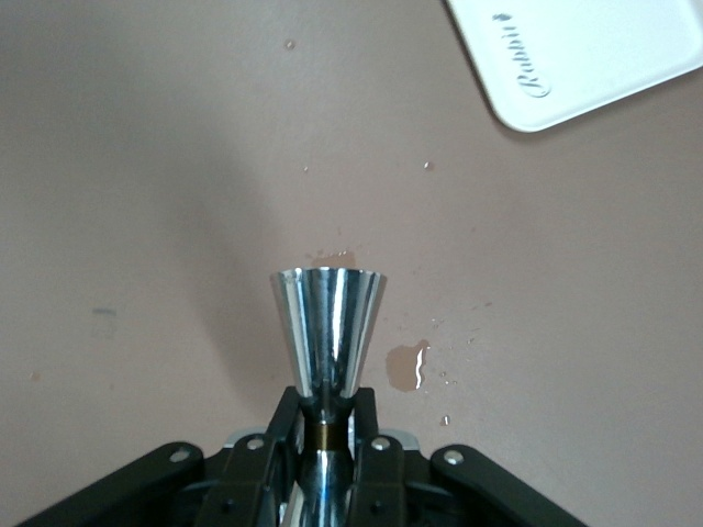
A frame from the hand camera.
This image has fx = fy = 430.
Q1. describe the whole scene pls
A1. A black gripper reaches in from the bottom edge with a shiny double-cone metal cup between its fingers. Below is a plain grey-beige surface with a small puddle and scattered droplets. A white item with rounded corners and embossed lettering is partly visible at the top right.

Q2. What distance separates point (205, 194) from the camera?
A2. about 37.1 centimeters

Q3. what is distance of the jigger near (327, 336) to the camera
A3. about 13.1 centimeters

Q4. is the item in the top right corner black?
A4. No, it's white.

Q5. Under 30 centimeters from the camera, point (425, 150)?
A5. no

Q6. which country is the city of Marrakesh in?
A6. Marrakesh is in Morocco.

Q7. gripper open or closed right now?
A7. Closed around an object.

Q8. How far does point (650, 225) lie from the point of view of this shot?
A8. about 38.5 centimeters

